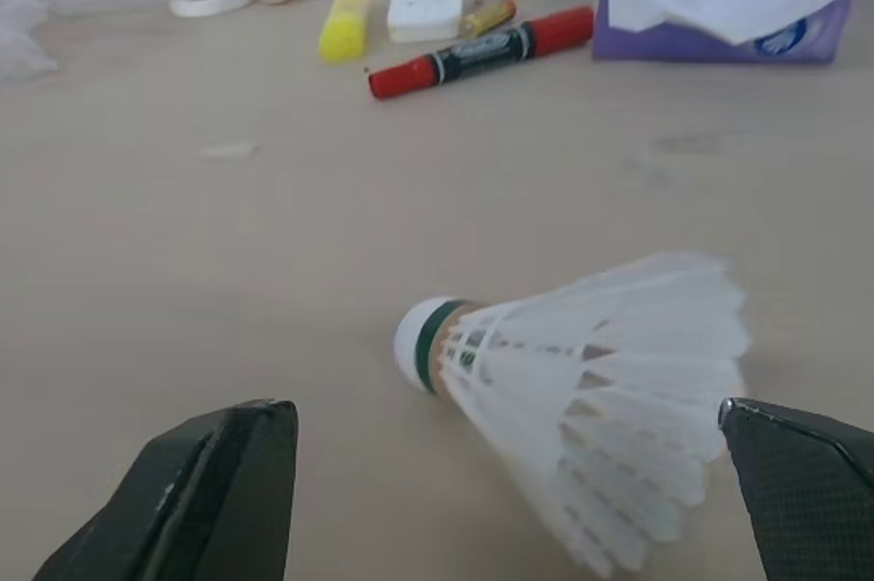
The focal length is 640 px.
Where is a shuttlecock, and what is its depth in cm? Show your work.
Pixel: (595, 382)
Edges: (504, 460), (719, 259)
Size in pixels = sqrt((719 - 504)**2 + (460 - 259)**2) = 294 px
True size ~ 6.1 cm
Distance = focal length * true size / size in pixels = 640 * 6.1 / 294 = 13.3 cm
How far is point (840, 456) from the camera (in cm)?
7.1
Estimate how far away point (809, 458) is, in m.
0.077
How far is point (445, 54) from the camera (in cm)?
33.8
